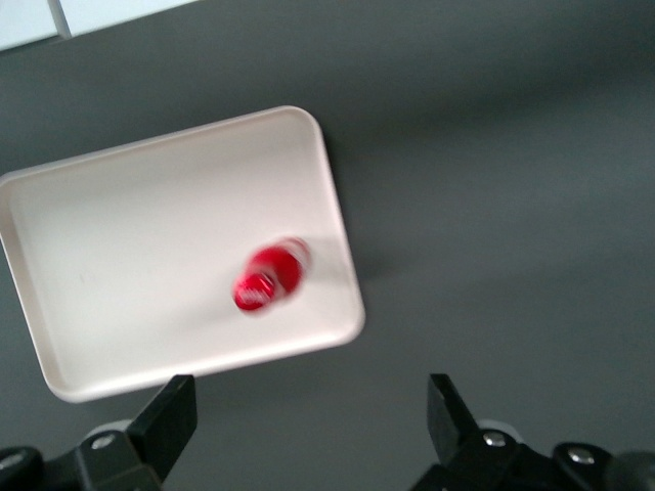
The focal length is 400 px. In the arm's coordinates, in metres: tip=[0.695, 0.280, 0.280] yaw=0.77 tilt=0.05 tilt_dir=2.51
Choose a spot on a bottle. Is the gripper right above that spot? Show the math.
Bottle: pixel (268, 279)
Where the gripper would land: (326, 276)
Error right in the image ≈ -0.038 m
Error up in the image ≈ 0.019 m
Image right, in the arm's axes = (cos(yaw), sin(yaw)) = (cos(0.77), sin(0.77)) = (0.718, 0.696)
Image up, in the arm's axes = (-sin(yaw), cos(yaw)) = (-0.696, 0.718)
Move = error right × image right + error up × image up = -0.038 × (0.718, 0.696) + 0.019 × (-0.696, 0.718) = (-0.041, -0.013) m
Target = tip + move = (0.695, 0.280) + (-0.041, -0.013) = (0.654, 0.267) m
Distance to move = √((-0.041)² + (-0.013)²) = 0.043 m
Lined up (within 0.02 m)? 0.043 ≥ 0.02, so no
